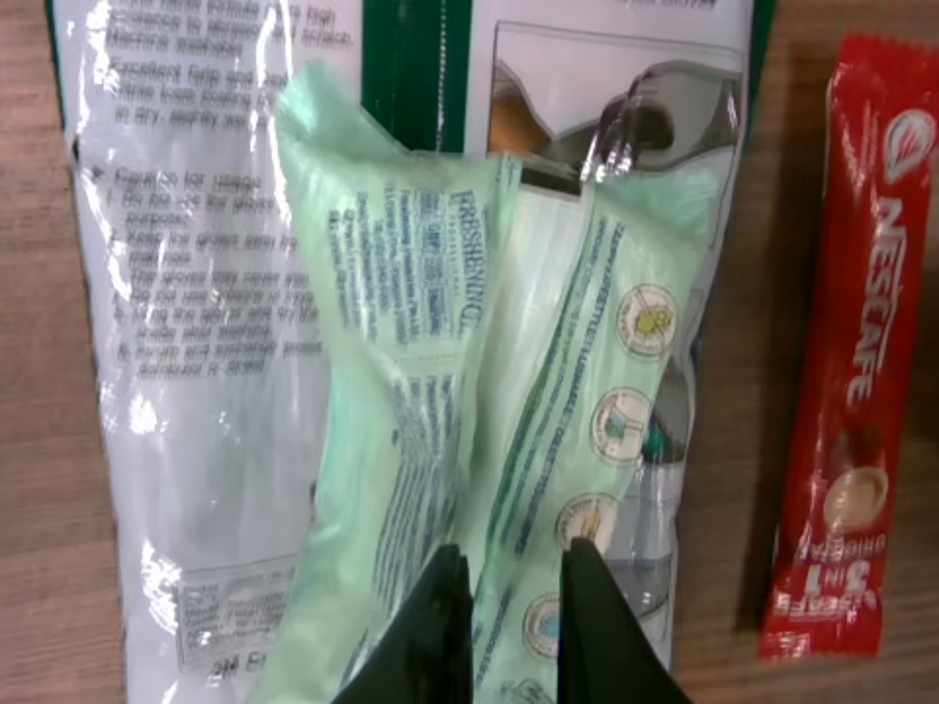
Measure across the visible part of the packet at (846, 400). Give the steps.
True size ~ 15.2 cm
Edge pixels: (795, 656), (918, 48)
Size in the image = sqrt((918 - 795)**2 + (656 - 48)**2) = 620 px
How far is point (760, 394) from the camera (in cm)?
15.9
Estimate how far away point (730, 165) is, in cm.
13.3
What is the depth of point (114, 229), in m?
0.125
